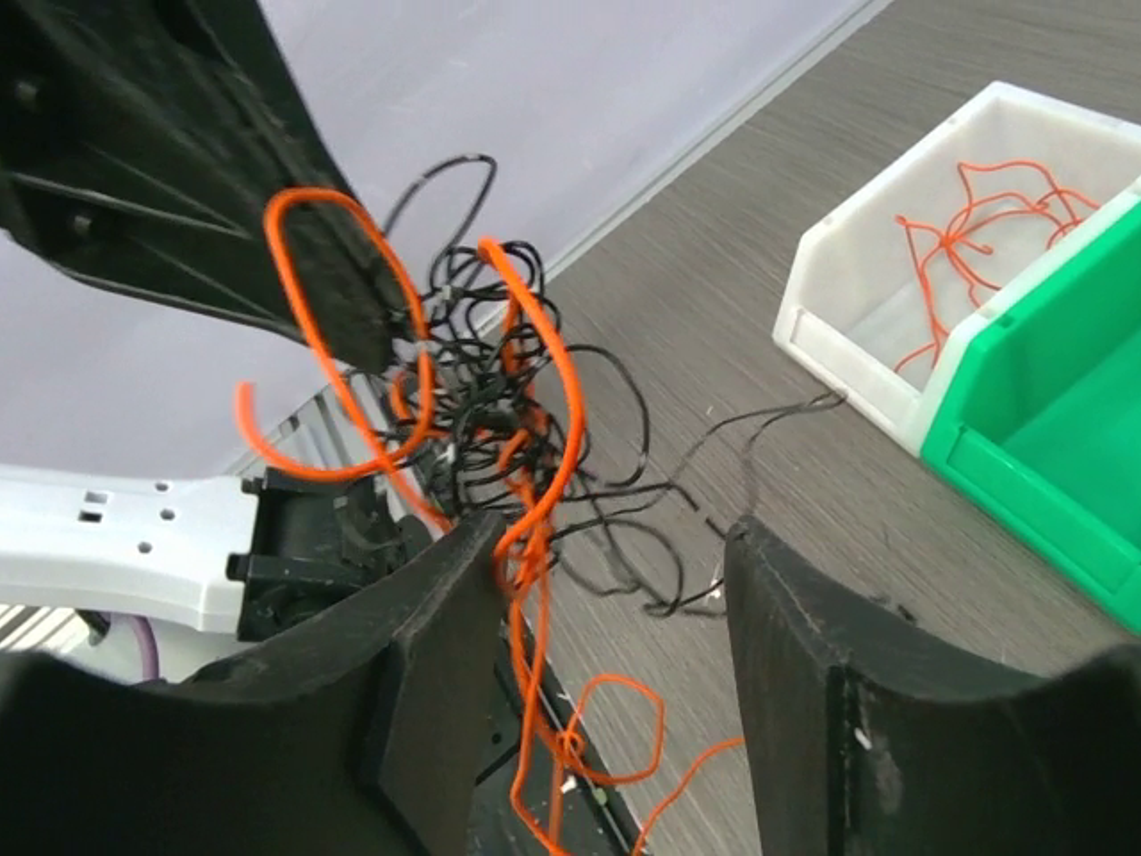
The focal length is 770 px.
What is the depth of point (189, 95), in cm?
13.9
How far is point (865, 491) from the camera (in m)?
0.41
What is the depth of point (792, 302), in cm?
43.8
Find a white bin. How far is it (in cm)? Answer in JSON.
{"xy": [869, 277], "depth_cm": 45.1}
